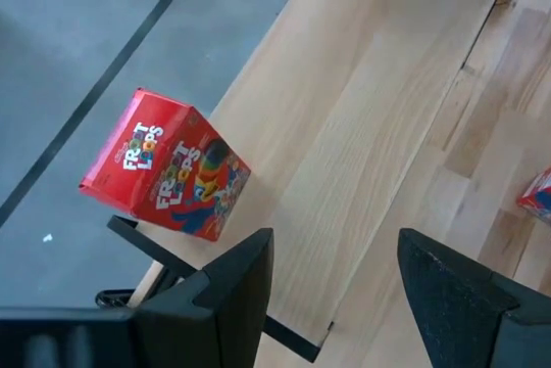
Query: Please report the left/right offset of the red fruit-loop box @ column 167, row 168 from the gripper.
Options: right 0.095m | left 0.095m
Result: left 0.095m
